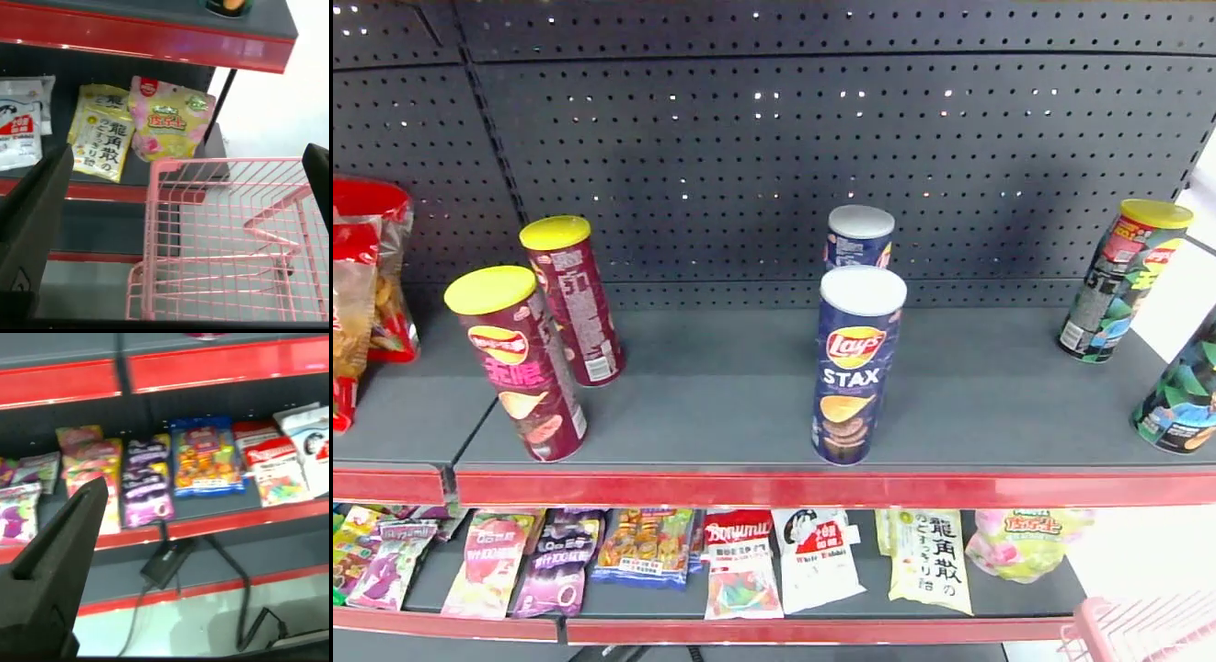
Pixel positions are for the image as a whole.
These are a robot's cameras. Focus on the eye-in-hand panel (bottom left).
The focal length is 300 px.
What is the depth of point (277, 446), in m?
0.747
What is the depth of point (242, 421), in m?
0.858
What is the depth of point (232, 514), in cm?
70.5
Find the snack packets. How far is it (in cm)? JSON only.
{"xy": [203, 456], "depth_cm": 74.2}
